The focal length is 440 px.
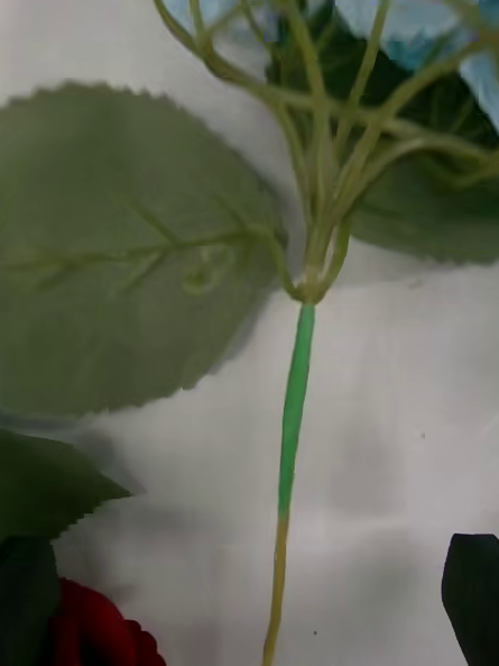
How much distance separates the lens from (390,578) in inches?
4.92

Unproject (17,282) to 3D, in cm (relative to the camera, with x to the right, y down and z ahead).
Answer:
(-6.5, -1.4, 12.2)

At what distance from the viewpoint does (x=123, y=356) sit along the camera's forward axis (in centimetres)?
12.4

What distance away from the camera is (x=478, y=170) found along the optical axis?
100mm

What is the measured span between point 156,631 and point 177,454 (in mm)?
59

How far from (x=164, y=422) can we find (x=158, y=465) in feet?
0.044

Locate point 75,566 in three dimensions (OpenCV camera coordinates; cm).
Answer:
(-5.5, 7.4, 13.7)

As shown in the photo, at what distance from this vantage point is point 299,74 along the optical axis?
0.095m

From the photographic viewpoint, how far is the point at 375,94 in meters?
0.093

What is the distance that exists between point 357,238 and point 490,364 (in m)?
0.047

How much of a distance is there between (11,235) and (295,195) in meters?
0.079

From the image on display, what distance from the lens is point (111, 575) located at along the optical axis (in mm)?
136

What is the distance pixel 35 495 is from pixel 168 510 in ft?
0.133

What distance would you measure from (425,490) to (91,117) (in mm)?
136

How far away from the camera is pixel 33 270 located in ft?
0.400

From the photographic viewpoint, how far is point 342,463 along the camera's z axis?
0.401 ft

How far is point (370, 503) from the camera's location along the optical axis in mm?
123

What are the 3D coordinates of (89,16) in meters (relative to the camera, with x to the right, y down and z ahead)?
(-0.043, -0.084, 0.114)
